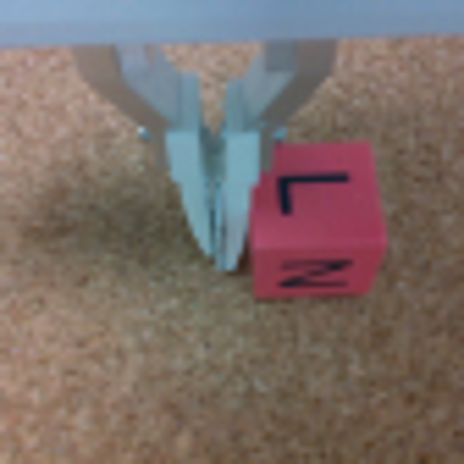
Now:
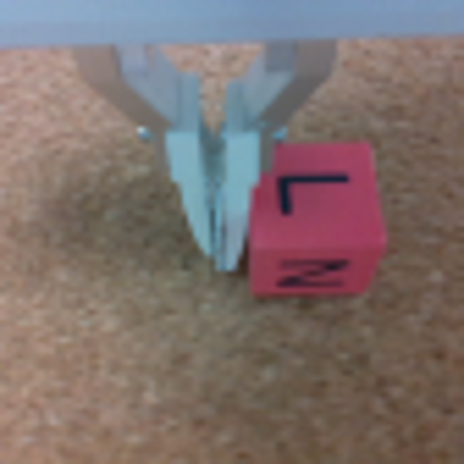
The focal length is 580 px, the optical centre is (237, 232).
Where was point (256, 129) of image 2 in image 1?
moved
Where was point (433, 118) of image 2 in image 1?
out of view
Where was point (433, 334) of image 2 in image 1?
out of view
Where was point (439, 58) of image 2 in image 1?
out of view
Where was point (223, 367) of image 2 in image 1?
[426, 344]
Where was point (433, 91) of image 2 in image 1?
out of view
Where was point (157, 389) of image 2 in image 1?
[360, 362]
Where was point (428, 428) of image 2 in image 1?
out of view
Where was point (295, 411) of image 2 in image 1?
out of view
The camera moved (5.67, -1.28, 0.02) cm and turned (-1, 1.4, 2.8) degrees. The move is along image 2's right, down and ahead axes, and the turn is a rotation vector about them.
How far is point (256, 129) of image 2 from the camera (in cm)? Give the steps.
Match in image 1: it moved, so can't triangulate
Estimated depth ≈ 14.8 cm
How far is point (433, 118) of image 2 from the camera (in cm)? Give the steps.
Match in image 1: out of view, so can't triangulate
Estimated depth ≈ 21.5 cm
